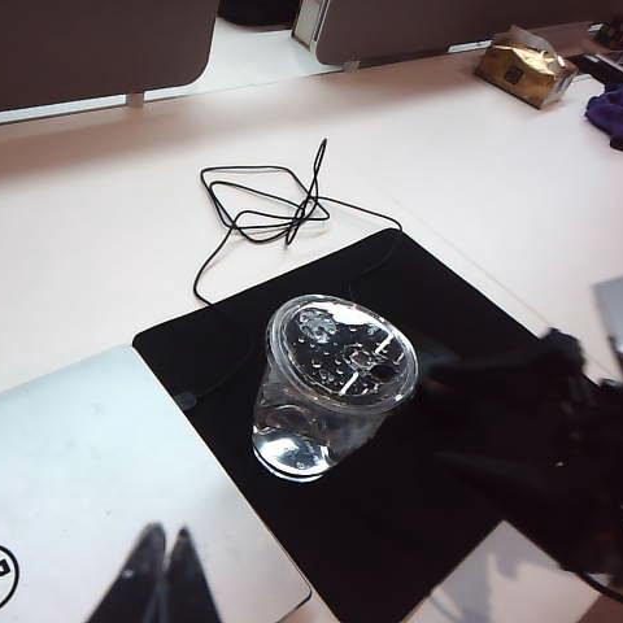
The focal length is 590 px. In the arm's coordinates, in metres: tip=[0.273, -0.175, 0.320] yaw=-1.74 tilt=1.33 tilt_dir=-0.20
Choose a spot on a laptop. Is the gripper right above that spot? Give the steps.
Laptop: pixel (3, 512)
Going straight down, the gripper lands: below the image
Offset right in the image ≈ -0.093 m
Offset up in the image ≈ 0.140 m
Image right, in the arm's axes = (cos(yaw), sin(yaw)) = (cos(-1.74), sin(-1.74)) = (-0.168, -0.986)
Image up, in the arm's axes = (-sin(yaw), cos(yaw)) = (0.986, -0.168)
Move = offset right × image right + offset up × image up = -0.093 × (-0.168, -0.986) + 0.140 × (0.986, -0.168) = (0.154, 0.068) m
New position = tip + move = (0.273, -0.175) + (0.154, 0.068) = (0.427, -0.107) m
Distance to move = √(0.154² + 0.068²) = 0.168 m
Lined up (within 0.02 m)? 0.168 ≥ 0.02, so no
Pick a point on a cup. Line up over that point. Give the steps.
Cup: pixel (340, 373)
Going straight down, the gripper lands: below the image
Offset right in the image ≈ 0.102 m
Offset up in the image ≈ 0.195 m
Image right, in the arm's axes = (cos(yaw), sin(yaw)) = (cos(-1.74), sin(-1.74)) = (-0.168, -0.986)
Image up, in the arm's axes = (-sin(yaw), cos(yaw)) = (0.986, -0.168)
Move = offset right × image right + offset up × image up = 0.102 × (-0.168, -0.986) + 0.195 × (0.986, -0.168) = (0.175, -0.133) m
New position = tip + move = (0.273, -0.175) + (0.175, -0.133) = (0.448, -0.308) m
Distance to move = √(0.175² + (-0.133)²) = 0.220 m
Already lined up (within 0.02 m)? 0.220 ≥ 0.02, so no
